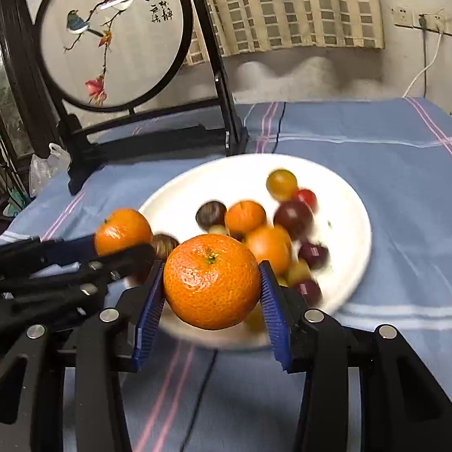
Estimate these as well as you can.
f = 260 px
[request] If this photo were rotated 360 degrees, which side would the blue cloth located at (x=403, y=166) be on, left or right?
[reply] right
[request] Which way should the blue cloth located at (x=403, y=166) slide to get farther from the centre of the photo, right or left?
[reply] right
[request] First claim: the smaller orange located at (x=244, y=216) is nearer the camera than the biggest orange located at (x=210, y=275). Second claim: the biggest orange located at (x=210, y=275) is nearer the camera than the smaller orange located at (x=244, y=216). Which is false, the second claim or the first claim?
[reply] the first claim
